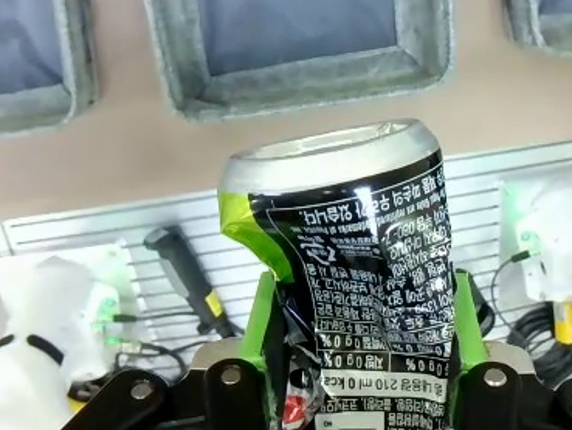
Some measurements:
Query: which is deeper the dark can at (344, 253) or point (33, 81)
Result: point (33, 81)
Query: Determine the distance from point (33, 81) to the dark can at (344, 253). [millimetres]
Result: 577
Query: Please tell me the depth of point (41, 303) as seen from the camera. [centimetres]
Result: 75.4
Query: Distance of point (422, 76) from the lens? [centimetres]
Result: 56.0
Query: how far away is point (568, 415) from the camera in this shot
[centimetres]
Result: 9.2
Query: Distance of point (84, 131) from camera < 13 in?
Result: no
